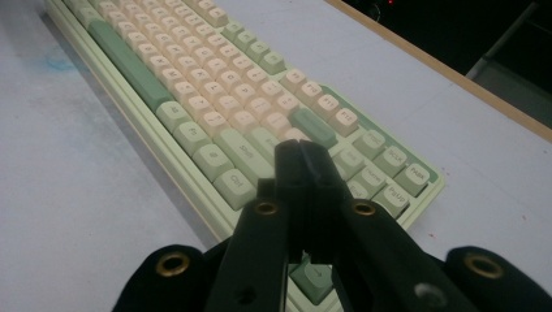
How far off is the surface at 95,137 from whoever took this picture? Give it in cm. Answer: Approximately 20 centimetres
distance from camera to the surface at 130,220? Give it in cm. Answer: Approximately 17 centimetres
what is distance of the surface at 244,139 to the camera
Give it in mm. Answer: Approximately 189 millimetres
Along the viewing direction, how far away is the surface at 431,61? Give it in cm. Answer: Approximately 45 centimetres
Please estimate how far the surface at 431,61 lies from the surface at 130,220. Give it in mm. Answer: Approximately 475 millimetres
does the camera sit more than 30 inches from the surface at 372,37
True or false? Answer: False
